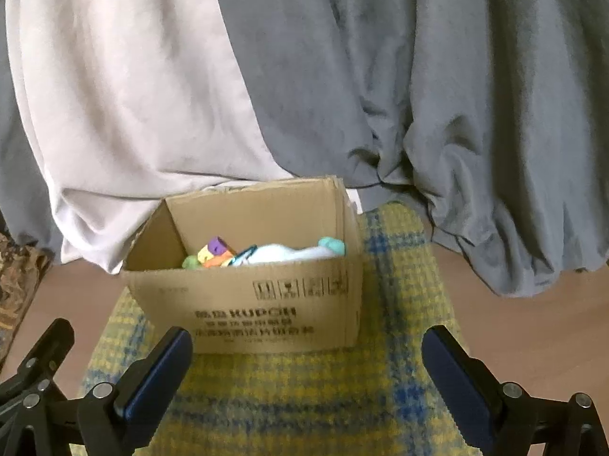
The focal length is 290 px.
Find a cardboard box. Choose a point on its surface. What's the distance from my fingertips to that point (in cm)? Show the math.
Where the fingertips would meet: at (309, 326), depth ≈ 12.9 cm
Cardboard box: at (300, 304), depth ≈ 27.0 cm
Ahead = object depth - fingertip depth = 27.0 - 12.9 = 14.1 cm
Right of the fingertips ≈ -0.6 cm
Down from the fingertips ≈ 1.8 cm
Straight-line distance = √(ahead² + right² + down²) = √(14.1² + (-0.6)² + 1.8²) = 14.2 cm
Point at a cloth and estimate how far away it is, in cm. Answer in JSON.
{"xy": [345, 441], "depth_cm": 24.6}
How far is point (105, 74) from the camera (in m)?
0.329
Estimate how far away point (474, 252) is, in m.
0.410
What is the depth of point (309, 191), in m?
0.359
